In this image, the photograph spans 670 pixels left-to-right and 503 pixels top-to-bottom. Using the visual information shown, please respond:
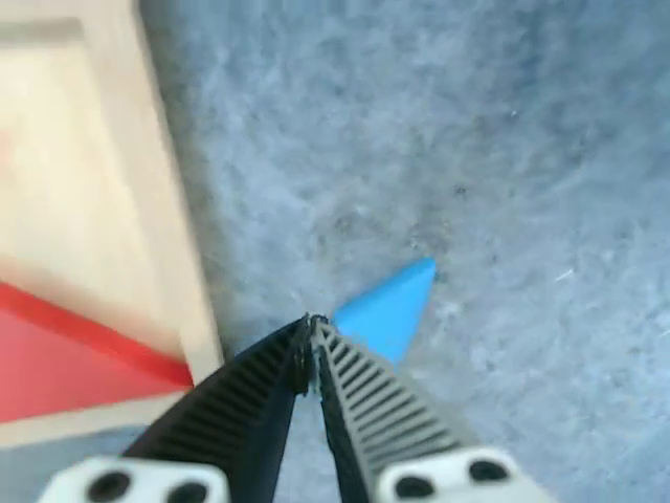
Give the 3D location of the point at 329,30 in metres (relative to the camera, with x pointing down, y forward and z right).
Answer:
(-0.051, 0.111, -0.001)

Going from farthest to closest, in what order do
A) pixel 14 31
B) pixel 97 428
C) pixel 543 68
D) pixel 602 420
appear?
1. pixel 602 420
2. pixel 97 428
3. pixel 543 68
4. pixel 14 31

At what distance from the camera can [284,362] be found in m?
0.108

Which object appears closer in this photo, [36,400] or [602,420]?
[36,400]

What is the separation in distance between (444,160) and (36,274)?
11.6 centimetres

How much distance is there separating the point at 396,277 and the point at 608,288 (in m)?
0.078

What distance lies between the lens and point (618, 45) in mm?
123

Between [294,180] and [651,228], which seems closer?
[294,180]

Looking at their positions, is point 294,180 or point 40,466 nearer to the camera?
point 294,180

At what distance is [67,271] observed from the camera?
12.9 centimetres

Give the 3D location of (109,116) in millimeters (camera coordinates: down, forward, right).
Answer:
(-30, 107, -51)

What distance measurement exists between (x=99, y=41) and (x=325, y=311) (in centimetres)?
9.5

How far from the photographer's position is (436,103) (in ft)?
0.405

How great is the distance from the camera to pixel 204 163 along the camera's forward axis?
0.122 m

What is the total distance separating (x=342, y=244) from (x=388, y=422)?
65mm

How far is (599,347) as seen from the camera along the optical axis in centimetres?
17.9

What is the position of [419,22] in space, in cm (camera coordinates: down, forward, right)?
(-5.4, 11.3, 2.0)

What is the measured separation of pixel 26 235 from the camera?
123mm

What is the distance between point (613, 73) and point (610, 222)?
47 millimetres

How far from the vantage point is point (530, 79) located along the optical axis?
4.88 inches

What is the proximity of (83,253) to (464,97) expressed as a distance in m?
0.109

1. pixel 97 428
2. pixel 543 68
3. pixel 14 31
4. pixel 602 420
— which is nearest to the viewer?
pixel 14 31

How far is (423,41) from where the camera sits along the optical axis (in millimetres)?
115
